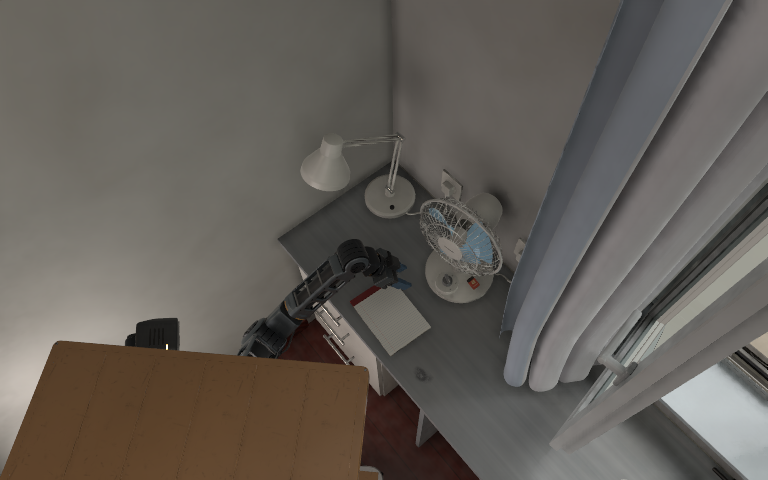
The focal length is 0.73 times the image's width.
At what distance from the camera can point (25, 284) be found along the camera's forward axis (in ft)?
4.144

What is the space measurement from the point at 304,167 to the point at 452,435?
81.9cm

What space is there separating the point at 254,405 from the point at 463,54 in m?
0.891

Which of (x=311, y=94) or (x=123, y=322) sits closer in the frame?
(x=311, y=94)

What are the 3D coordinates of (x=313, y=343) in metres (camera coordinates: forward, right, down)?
(2.430, -0.304, 0.447)

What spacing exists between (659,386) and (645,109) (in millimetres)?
416

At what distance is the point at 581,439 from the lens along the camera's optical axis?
48.03 inches

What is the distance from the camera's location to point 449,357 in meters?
1.616

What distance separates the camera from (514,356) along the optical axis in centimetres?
144.1

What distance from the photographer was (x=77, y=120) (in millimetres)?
1071

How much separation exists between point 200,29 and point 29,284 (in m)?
0.695

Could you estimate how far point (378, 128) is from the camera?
5.831ft

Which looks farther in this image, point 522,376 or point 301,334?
point 301,334

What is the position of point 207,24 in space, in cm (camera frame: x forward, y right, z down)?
(111.5, -34.9, -42.6)

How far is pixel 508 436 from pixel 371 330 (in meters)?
0.475

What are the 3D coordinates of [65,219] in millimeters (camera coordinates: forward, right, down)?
(1213, -686, -44)

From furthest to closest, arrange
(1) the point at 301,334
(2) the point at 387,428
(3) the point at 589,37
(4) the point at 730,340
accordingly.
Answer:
(1) the point at 301,334
(2) the point at 387,428
(3) the point at 589,37
(4) the point at 730,340

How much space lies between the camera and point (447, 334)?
64.98 inches

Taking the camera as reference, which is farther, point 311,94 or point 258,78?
point 311,94

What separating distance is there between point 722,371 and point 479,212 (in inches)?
29.62

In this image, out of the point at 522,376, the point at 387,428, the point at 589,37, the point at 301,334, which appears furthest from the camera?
the point at 301,334

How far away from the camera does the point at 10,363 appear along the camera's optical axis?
140.6 centimetres

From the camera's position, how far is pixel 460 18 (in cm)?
124.2
